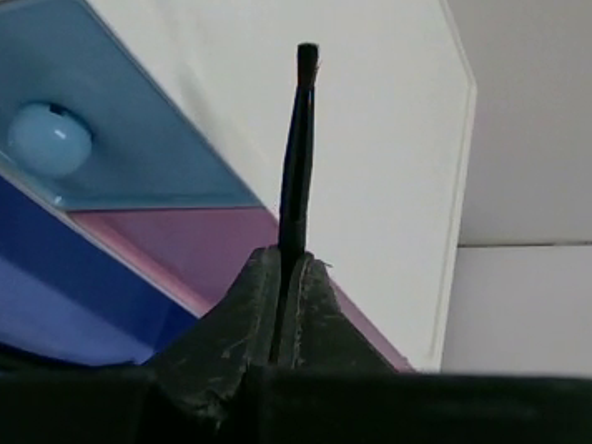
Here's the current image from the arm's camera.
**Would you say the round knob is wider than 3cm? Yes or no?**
No.

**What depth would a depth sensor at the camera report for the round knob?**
15.4cm.

